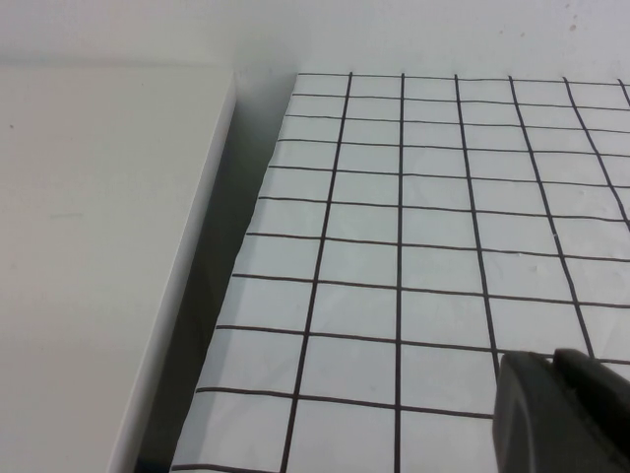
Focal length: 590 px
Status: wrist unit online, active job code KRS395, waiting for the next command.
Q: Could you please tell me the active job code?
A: It is KRS395.
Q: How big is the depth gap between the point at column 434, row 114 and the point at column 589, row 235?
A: Roughly 5.0 in
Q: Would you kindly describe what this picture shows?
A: It shows a white surface marked with a black grid, a plain white raised slab to its left, and a dark gripper part at the bottom right.
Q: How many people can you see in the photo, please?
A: There are no people in view.
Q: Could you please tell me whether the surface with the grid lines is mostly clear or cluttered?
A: The gridded surface is mostly clear.
